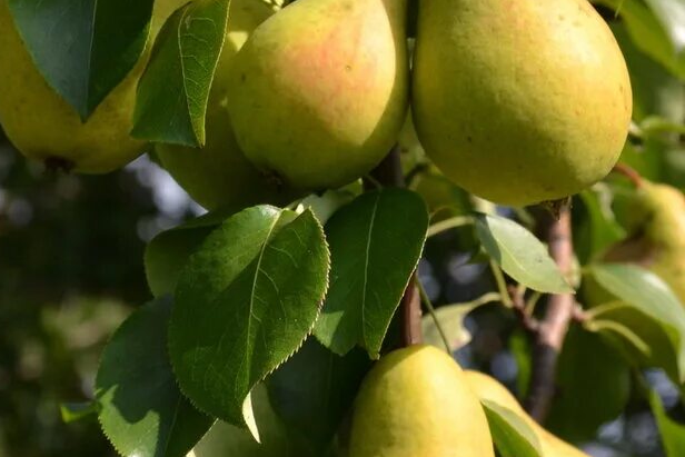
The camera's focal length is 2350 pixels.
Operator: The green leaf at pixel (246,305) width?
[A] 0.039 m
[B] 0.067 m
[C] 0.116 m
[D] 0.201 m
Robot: A
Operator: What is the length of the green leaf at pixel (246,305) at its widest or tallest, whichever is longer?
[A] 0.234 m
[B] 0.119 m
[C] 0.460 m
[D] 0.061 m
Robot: D
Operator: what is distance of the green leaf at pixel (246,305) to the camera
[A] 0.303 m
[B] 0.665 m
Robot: B
